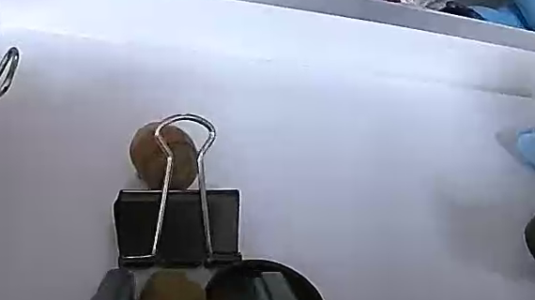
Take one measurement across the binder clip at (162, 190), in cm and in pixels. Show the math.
Real size ~ 3.2 cm
Edges: (122, 190), (236, 190)
Size in the image = 236 - 122 = 114 px
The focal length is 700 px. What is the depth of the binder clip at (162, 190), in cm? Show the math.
Distance from the camera = focal length * real size / size in the image = 700 * 3.2 / 114 = 19.6 cm
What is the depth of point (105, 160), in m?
0.207
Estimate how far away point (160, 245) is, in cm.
18.1
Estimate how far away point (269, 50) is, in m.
0.262
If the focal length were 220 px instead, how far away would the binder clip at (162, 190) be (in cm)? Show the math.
Distance from the camera = focal length * real size / size in the image = 220 * 3.2 / 114 = 6.2 cm
